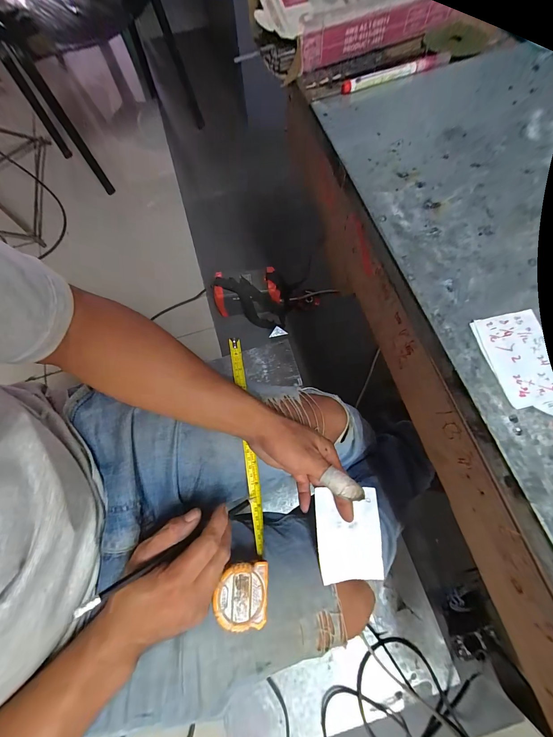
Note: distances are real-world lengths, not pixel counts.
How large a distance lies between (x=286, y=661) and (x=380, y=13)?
30.07 inches

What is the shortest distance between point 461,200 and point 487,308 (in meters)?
0.122

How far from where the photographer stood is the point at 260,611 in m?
0.290

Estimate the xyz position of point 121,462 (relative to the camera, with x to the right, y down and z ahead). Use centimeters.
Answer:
(-17.0, 10.2, 30.5)

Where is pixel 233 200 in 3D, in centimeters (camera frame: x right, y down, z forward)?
(-19.2, -75.0, 124.6)

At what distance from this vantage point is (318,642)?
30.7 cm

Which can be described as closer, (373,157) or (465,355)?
(465,355)

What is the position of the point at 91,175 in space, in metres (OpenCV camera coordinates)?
(-1.011, -1.055, 1.527)

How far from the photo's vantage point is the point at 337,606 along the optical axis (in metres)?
0.315

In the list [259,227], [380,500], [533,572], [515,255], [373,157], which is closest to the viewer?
[533,572]

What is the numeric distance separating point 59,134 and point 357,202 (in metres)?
1.752

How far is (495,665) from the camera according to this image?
655mm

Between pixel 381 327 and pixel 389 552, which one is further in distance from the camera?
pixel 389 552

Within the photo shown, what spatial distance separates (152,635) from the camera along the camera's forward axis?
0.825 ft

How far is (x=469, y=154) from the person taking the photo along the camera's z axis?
29.8 centimetres

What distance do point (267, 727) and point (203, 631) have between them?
694 millimetres

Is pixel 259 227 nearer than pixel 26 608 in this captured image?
No

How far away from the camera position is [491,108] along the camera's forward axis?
1.033 ft

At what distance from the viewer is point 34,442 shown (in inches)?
10.11

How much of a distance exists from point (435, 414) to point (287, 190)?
50.43 inches

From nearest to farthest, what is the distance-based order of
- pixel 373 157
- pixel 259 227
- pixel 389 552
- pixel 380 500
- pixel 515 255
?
pixel 515 255 → pixel 373 157 → pixel 389 552 → pixel 380 500 → pixel 259 227

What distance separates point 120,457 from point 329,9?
1.913 feet

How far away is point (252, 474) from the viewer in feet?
1.166
